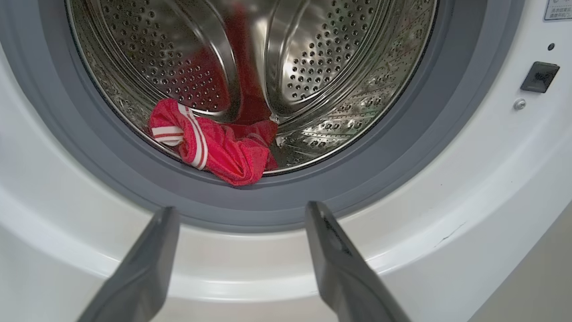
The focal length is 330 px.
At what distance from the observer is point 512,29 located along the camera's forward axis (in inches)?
8.72

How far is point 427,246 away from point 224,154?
20.6cm

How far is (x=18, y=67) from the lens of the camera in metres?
0.176

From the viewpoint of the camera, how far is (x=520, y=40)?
23.0 cm

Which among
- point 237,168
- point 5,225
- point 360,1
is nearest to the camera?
point 5,225

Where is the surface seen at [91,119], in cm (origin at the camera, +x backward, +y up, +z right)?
(-22.3, 3.0, -14.1)

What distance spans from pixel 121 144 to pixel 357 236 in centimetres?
22.6

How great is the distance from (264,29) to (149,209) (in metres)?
0.351

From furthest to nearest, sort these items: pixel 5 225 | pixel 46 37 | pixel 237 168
pixel 237 168 → pixel 5 225 → pixel 46 37

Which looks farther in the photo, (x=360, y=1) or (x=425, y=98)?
(x=360, y=1)

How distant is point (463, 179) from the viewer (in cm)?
29.6

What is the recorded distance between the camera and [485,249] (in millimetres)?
333

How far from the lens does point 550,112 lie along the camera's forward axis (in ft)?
0.864

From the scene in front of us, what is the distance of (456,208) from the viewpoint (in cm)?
30.6

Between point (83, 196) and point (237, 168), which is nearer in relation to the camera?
point (83, 196)

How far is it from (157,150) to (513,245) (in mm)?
352

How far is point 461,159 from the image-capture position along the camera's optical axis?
283 millimetres

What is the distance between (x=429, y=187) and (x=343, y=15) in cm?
31.9

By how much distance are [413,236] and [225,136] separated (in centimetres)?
20.1

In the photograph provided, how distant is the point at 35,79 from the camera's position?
182mm

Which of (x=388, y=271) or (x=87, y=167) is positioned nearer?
(x=87, y=167)

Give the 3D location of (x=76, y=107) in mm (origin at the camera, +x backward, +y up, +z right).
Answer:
(-204, 36, -140)

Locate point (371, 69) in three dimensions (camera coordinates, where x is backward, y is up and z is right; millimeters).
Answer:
(-534, 144, 132)
